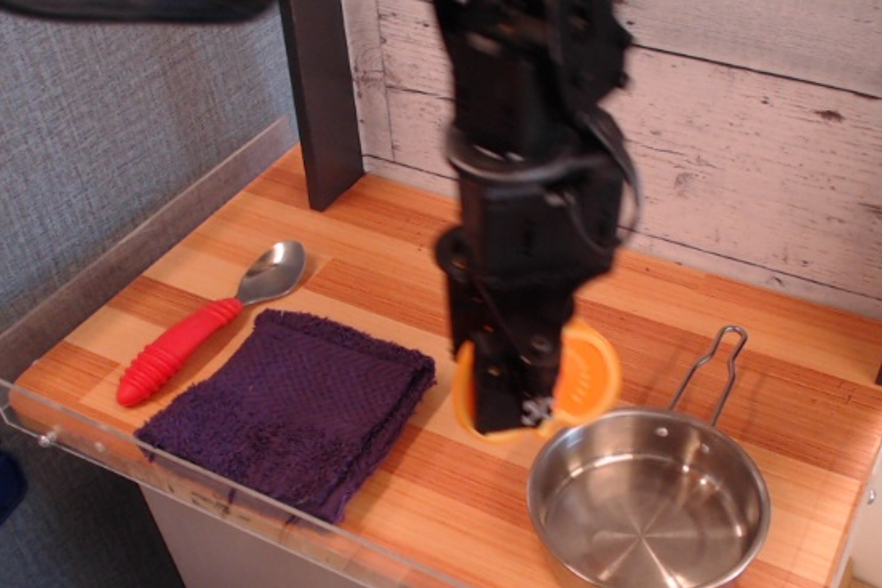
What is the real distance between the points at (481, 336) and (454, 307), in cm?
5.0
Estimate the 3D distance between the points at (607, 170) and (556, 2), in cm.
6.4
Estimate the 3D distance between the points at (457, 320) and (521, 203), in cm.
8.5
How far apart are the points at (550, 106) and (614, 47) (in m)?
0.025
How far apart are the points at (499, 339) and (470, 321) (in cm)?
5.9
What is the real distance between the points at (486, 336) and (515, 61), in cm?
9.2
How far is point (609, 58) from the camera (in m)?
0.279
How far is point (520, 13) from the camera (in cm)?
27.5
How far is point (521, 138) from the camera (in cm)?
27.8
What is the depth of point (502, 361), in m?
0.318
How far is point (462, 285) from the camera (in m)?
0.360
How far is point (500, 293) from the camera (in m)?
0.312
